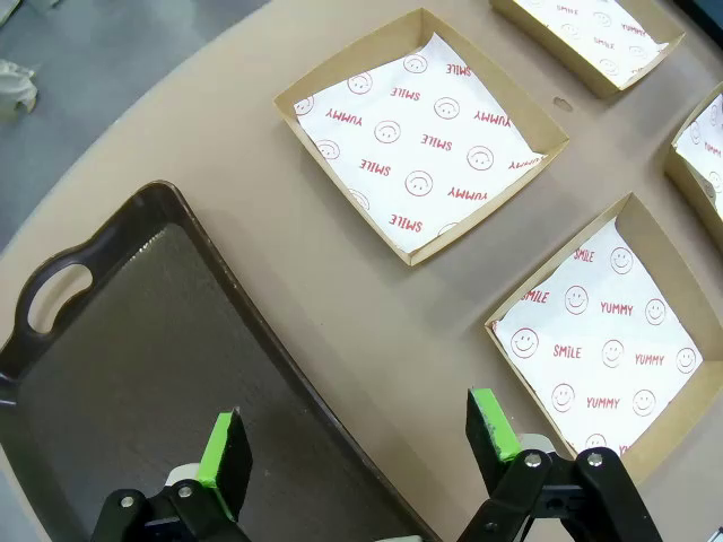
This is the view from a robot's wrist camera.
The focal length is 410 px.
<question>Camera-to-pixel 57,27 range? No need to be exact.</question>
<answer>44 inches</answer>
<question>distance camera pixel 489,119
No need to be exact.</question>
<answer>10 inches</answer>
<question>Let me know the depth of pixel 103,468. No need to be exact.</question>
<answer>10 inches</answer>
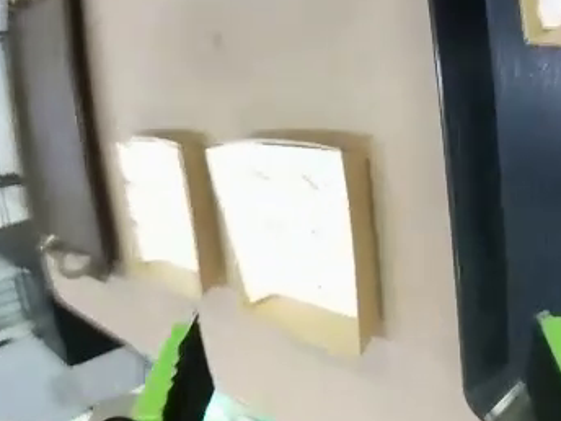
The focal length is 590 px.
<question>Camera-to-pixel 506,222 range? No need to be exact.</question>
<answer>12 inches</answer>
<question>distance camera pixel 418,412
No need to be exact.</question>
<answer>16 inches</answer>
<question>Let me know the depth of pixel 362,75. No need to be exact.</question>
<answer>14 inches</answer>
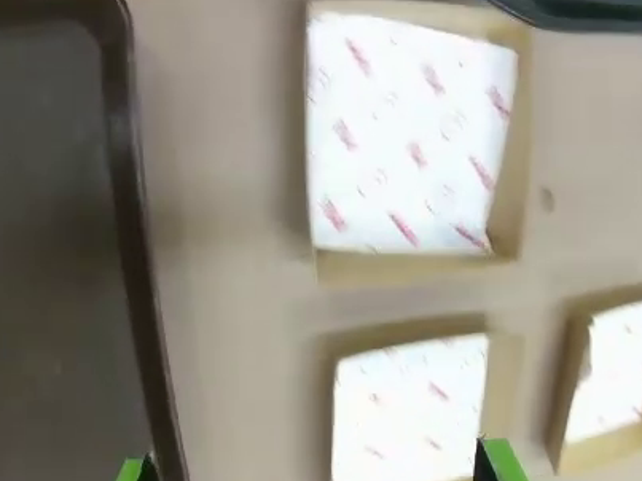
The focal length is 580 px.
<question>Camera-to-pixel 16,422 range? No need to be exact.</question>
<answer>12 inches</answer>
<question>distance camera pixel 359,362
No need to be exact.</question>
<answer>14 inches</answer>
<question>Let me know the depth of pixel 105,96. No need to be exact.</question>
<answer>11 inches</answer>
